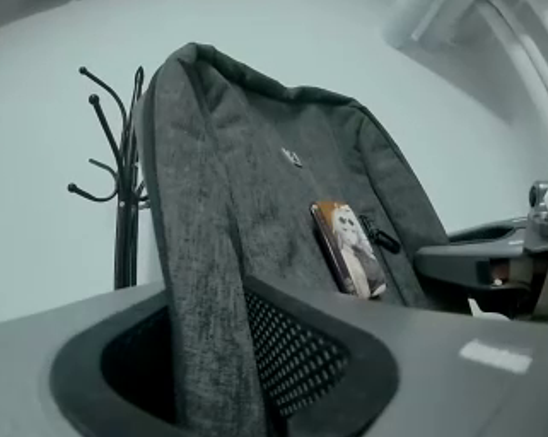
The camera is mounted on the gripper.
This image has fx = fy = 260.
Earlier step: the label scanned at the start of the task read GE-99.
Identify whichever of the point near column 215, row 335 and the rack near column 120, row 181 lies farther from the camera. The rack is further.
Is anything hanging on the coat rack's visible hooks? No, the visible hooks are empty.
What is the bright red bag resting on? The bag is dark grey, not bright red, and it sits behind a grey surface with a dark-rimmed opening.
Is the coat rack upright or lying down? Upright
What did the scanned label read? The scanned label read GE-99.
